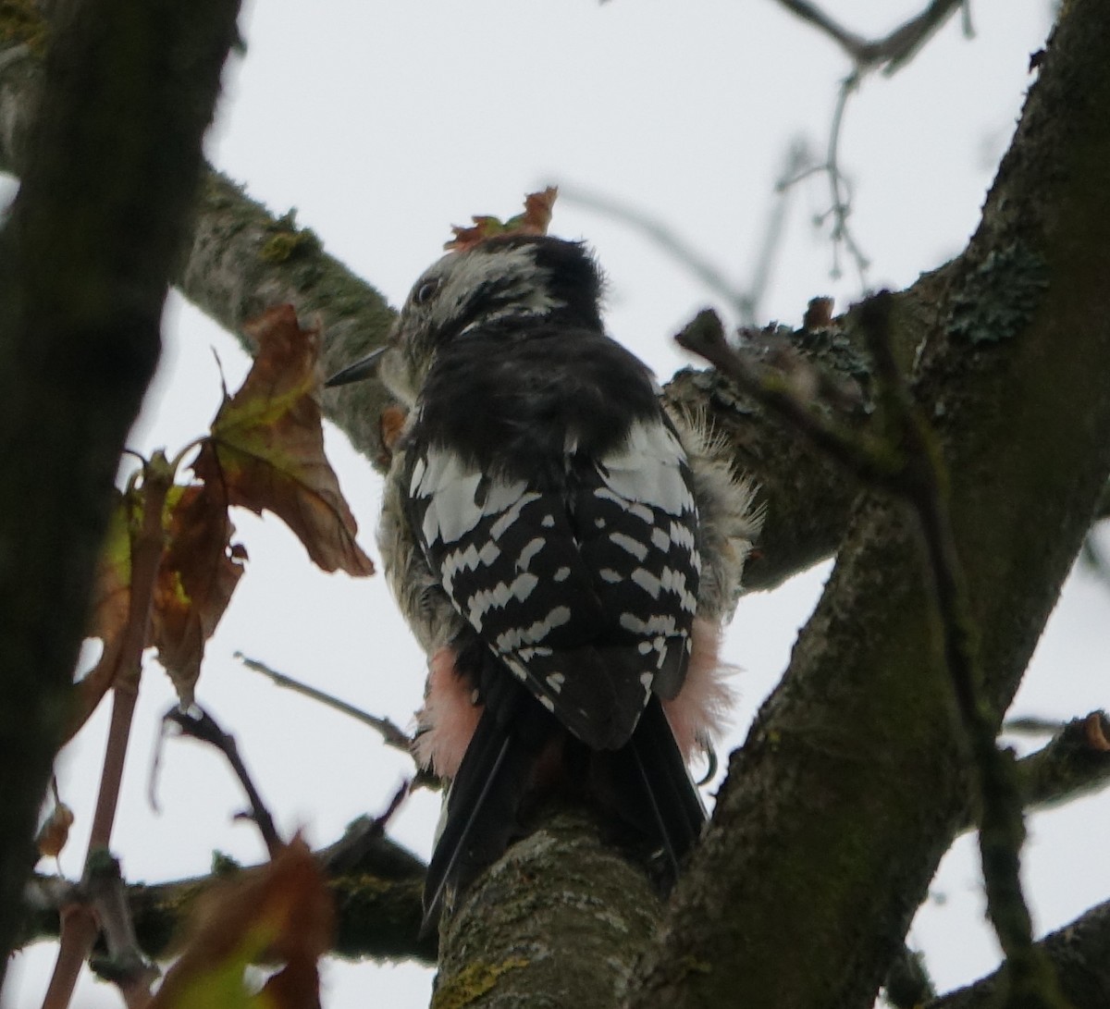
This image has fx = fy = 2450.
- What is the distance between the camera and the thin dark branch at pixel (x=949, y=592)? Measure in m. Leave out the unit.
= 0.649
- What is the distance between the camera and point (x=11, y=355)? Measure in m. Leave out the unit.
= 0.521
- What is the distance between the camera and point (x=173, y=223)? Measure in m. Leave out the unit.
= 0.531
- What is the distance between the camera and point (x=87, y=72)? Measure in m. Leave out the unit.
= 0.530
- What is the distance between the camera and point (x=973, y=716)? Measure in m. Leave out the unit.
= 0.650
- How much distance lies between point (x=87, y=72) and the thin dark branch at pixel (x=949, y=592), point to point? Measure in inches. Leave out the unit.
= 10.4
